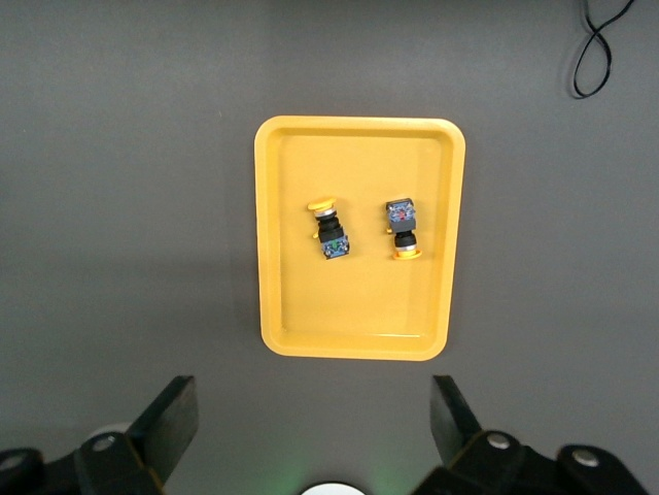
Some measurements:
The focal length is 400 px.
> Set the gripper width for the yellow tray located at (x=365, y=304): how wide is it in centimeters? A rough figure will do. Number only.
26
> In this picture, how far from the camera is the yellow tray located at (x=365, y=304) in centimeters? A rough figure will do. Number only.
58
